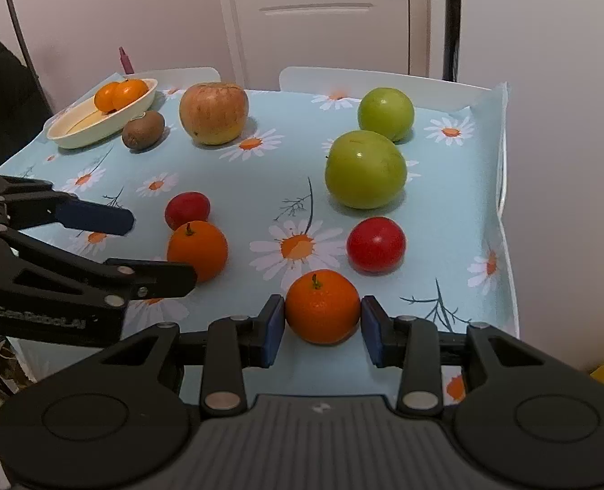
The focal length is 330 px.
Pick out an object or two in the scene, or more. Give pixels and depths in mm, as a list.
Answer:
- round orange tangerine (322, 307): 136 mm

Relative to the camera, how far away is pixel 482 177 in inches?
9.16

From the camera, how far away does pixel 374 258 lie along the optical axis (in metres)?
0.185

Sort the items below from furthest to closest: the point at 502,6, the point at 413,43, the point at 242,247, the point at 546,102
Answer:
the point at 413,43 > the point at 546,102 > the point at 502,6 > the point at 242,247

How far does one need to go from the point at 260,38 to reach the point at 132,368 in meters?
1.544

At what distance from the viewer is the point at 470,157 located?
10.47 inches

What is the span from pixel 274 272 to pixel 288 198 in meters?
0.074

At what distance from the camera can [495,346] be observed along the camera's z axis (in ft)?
0.258

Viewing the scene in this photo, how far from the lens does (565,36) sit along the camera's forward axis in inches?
9.52

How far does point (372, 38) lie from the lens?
107.2 cm

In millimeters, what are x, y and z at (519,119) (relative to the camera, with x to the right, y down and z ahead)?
(284, -160, 350)

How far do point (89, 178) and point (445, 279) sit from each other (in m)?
0.383

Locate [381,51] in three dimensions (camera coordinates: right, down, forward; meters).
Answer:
(0.293, -0.729, 1.093)

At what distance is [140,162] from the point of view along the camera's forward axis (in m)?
0.338

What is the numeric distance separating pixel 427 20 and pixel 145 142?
1.074 meters

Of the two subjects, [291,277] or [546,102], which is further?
[546,102]

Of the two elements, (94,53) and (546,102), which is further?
(94,53)

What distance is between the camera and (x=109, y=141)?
0.403m
